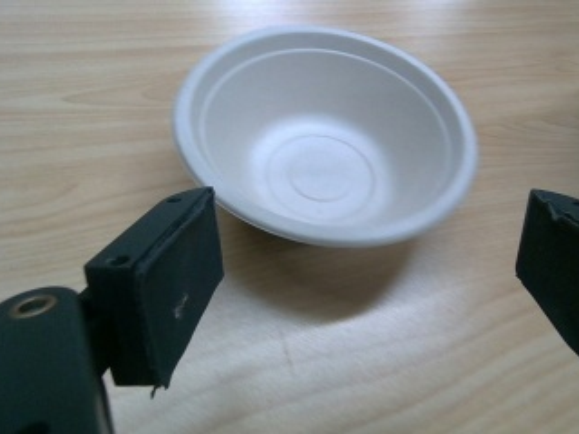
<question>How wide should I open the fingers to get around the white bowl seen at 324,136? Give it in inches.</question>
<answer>Around 5.0 in across.</answer>
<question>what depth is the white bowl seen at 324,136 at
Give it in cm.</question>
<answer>Somewhere near 21.8 cm.</answer>
